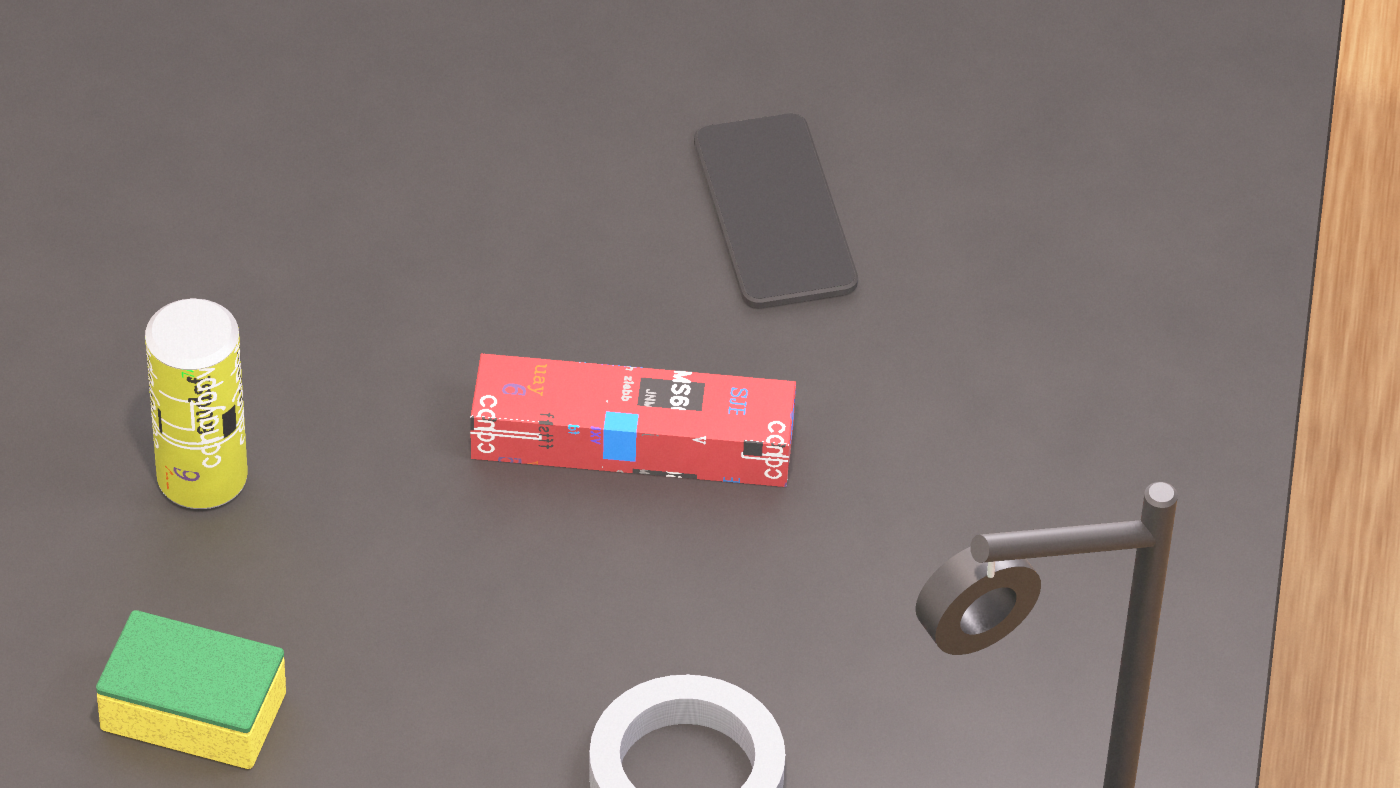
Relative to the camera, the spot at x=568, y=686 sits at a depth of 3.05 m.
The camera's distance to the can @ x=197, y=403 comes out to 3.05 m.
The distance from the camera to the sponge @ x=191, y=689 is 2.99 m.
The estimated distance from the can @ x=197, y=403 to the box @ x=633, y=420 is 0.26 m.
